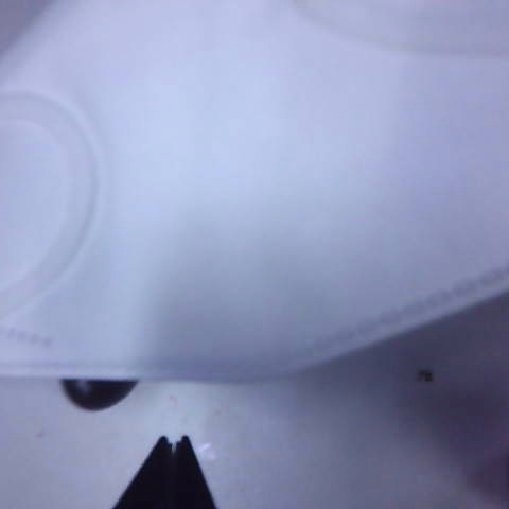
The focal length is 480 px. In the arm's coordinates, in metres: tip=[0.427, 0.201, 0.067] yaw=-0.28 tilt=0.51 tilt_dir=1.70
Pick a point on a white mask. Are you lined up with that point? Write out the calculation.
White mask: at (223, 203)
Spot straight below the gripper: (210, 387)
Offset right in the picture: about 0.003 m
Offset up in the picture: about 0.048 m
Picture right, in the arm's axes = (cos(yaw), sin(yaw)) = (cos(-0.28), sin(-0.28)) = (0.961, -0.276)
Picture up, in the arm's axes = (-sin(yaw), cos(yaw)) = (0.276, 0.961)
Move = offset right * picture right + offset up * picture up = 0.003 * (0.961, -0.276) + 0.048 * (0.276, 0.961) = (0.016, 0.045) m
Goal = tip + move = (0.427, 0.201) + (0.016, 0.045) = (0.443, 0.246) m
Length of the move = sqrt(0.016^2 + 0.045^2) = 0.048 m
Lined up (within 0.02 m)? 0.048 >= 0.02, so no
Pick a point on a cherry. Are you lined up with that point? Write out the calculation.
Cherry: at (98, 391)
Spot straight below the gripper: (210, 387)
Offset right in the picture: about -0.022 m
Offset up in the picture: about 0.004 m
Picture right, in the arm's axes = (cos(yaw), sin(yaw)) = (cos(-0.28), sin(-0.28)) = (0.961, -0.276)
Picture up, in the arm's axes = (-sin(yaw), cos(yaw)) = (0.276, 0.961)
Move = offset right * picture right + offset up * picture up = -0.022 * (0.961, -0.276) + 0.004 * (0.276, 0.961) = (-0.020, 0.010) m
Goal = tip + move = (0.427, 0.201) + (-0.020, 0.010) = (0.407, 0.211) m
Length of the move = sqrt((-0.020)^2 + 0.010^2) = 0.022 m
Lined up (within 0.02 m)? 0.022 >= 0.02, so no
